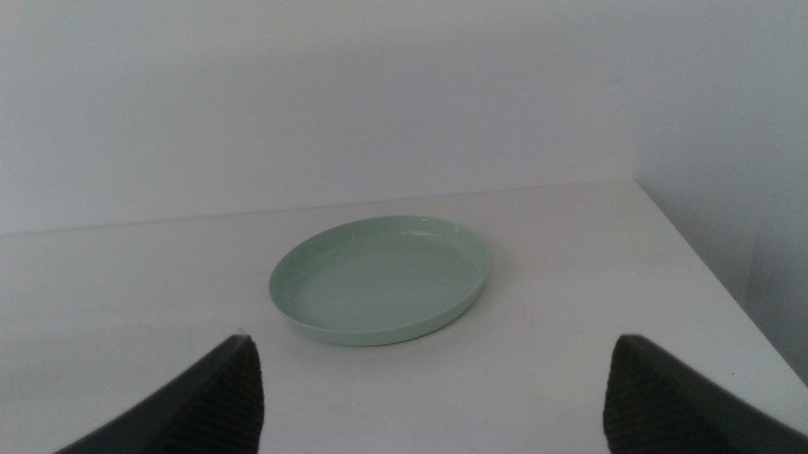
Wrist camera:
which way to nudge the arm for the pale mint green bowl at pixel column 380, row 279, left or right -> left
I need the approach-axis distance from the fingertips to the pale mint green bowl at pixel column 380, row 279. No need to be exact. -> around 34cm
